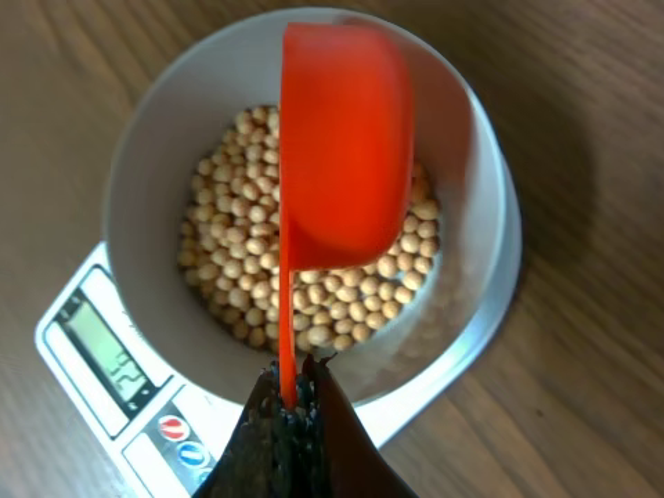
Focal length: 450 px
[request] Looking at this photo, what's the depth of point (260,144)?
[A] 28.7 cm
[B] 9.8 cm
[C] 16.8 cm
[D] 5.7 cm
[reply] C
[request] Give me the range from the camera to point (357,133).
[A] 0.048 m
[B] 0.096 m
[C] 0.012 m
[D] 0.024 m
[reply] B
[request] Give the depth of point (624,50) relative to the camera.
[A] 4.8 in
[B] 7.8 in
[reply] B
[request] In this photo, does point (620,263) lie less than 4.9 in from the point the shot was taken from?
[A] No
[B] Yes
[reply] A
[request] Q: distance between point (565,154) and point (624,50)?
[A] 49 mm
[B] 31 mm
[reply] A
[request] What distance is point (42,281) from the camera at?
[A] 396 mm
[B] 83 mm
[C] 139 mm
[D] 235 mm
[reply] D
